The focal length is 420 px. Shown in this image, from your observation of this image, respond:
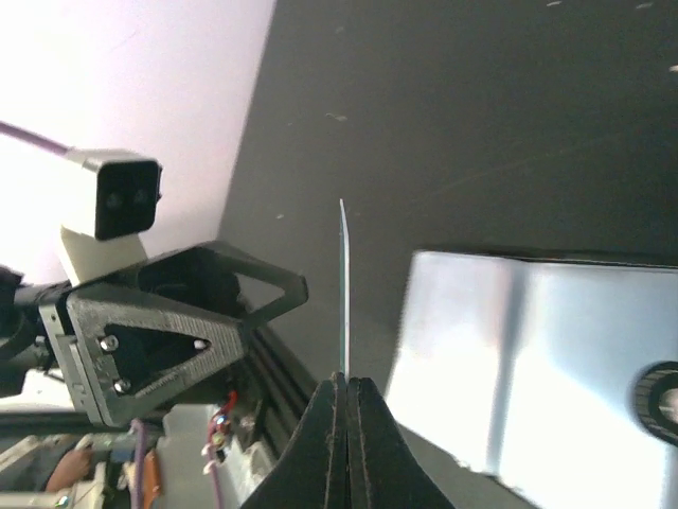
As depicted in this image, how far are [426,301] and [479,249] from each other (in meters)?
0.039

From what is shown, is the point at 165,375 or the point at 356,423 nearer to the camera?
the point at 356,423

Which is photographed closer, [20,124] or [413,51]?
[413,51]

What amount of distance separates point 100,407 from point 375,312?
0.168 meters

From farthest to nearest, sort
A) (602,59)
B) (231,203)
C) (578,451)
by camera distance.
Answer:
(231,203), (602,59), (578,451)

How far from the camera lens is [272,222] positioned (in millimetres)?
477

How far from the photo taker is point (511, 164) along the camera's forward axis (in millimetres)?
207

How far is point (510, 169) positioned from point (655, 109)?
63 millimetres

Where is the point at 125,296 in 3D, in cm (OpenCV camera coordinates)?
(-9.5, 1.8, 18.7)

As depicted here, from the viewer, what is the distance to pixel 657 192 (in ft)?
0.492

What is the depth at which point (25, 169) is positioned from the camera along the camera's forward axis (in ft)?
1.976

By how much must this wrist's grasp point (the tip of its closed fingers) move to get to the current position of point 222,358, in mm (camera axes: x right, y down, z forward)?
(-52, 12, 85)

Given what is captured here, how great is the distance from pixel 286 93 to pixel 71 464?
1292 millimetres

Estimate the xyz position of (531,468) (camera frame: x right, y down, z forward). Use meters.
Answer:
(0.077, 0.083, 0.161)

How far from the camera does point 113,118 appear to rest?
63.7 centimetres

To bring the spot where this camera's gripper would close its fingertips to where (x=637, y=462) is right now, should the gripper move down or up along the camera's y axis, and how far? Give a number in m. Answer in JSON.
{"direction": "down", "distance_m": 0.033}

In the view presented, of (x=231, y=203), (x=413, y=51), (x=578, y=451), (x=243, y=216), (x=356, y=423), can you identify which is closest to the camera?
(x=356, y=423)

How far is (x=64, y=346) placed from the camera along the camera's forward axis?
198 millimetres

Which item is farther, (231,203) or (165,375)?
(231,203)

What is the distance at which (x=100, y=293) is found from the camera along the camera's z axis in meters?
0.187

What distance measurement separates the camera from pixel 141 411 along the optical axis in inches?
7.50

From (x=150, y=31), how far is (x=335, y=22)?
1.193 ft

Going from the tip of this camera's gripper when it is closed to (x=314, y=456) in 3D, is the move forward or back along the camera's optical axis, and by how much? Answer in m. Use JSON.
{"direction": "back", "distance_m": 0.036}

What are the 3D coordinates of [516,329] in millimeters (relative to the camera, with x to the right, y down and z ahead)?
(78, 32, 178)

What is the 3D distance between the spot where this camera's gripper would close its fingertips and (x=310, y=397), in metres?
0.255

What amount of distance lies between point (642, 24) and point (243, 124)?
25.12 inches

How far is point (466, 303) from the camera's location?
203mm
